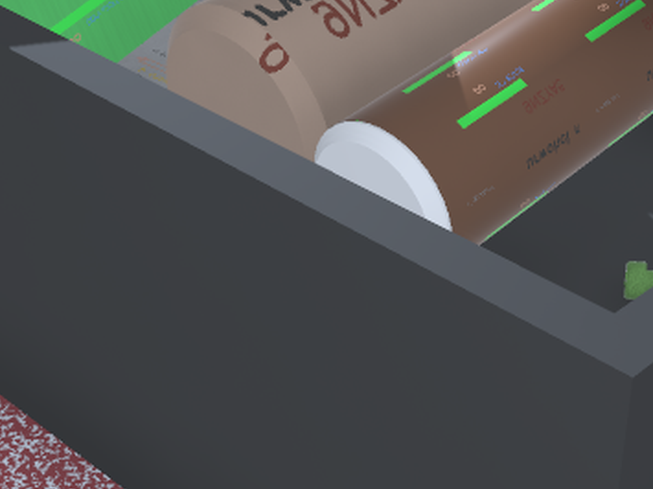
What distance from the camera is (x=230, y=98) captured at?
0.48 metres

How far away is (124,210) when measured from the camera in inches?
14.30

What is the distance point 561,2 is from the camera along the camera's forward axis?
1.543ft

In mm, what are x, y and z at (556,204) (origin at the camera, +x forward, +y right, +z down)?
(538, 82, -14)

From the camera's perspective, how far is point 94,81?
35.8 cm

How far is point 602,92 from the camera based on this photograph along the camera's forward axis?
45.7 cm

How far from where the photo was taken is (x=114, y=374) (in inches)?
15.63

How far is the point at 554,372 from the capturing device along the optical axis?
277 millimetres

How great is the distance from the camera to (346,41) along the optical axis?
47.1cm

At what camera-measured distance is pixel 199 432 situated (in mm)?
377

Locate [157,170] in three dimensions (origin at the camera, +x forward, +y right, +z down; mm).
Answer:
(346, -39, -17)
